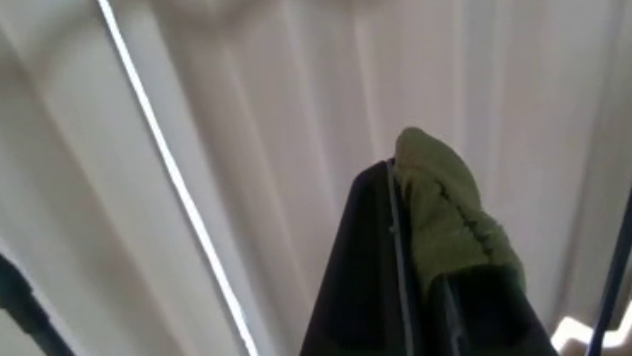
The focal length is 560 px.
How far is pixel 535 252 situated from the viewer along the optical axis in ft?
3.387

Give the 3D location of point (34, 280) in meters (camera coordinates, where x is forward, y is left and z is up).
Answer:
(0.779, 0.384, -0.141)

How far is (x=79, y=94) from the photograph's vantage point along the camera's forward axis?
2.204ft

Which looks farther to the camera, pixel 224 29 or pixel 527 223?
pixel 527 223

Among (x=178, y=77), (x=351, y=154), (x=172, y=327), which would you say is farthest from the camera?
(x=172, y=327)

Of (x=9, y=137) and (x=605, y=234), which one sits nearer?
(x=9, y=137)

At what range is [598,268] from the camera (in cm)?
108.7

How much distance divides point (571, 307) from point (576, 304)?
0.050 ft

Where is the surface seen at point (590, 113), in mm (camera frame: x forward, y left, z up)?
(842, -436, 103)

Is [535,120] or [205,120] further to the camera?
[535,120]

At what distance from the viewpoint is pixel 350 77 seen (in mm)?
733

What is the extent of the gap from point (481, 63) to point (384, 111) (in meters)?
0.149

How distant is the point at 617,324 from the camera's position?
1205 millimetres

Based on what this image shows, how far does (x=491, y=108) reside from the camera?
0.812m

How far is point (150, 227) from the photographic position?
805mm

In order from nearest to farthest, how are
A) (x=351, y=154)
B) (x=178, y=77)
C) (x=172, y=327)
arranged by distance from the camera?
(x=178, y=77)
(x=351, y=154)
(x=172, y=327)

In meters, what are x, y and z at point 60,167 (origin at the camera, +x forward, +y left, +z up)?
(0.713, 0.316, 0.012)

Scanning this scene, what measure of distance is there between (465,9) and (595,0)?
201mm

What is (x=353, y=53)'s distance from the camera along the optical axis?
0.716 m

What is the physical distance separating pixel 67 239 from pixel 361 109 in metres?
0.442

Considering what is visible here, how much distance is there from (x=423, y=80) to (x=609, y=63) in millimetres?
293

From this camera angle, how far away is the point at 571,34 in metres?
0.758

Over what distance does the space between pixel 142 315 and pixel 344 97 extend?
487 millimetres
